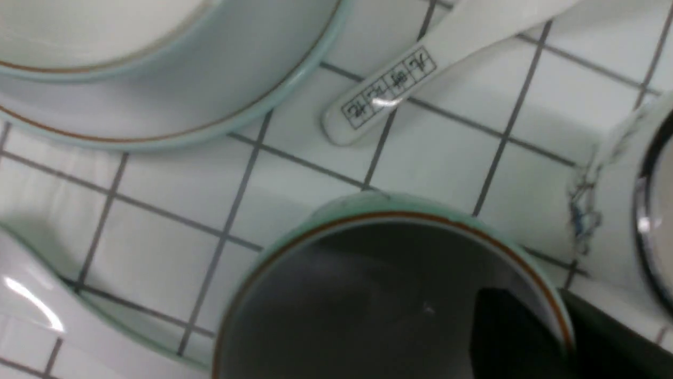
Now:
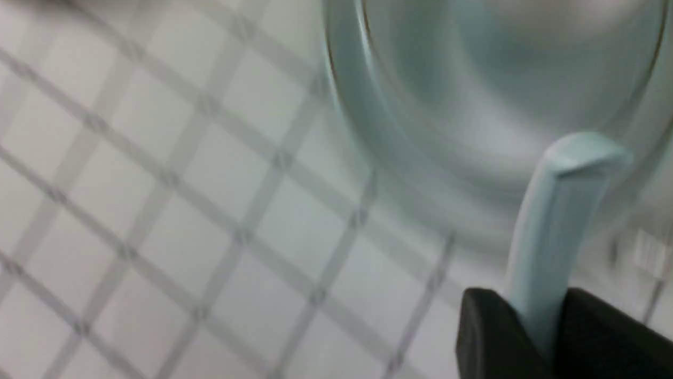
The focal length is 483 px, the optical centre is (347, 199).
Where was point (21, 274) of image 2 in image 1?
out of view
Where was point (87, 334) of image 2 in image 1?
out of view
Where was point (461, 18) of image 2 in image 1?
out of view
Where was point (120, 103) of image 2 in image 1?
out of view
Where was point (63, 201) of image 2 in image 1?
out of view
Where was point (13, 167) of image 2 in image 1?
out of view
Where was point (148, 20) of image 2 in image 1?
out of view
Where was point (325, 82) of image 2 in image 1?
out of view
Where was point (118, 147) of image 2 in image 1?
out of view
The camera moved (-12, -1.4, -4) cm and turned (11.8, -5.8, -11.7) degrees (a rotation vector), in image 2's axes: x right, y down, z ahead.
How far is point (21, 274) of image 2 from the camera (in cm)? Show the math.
In image 1: out of view, so can't triangulate
Estimated depth ≈ 25.9 cm
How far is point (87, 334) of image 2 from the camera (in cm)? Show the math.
In image 1: out of view, so can't triangulate
Estimated depth ≈ 25.2 cm
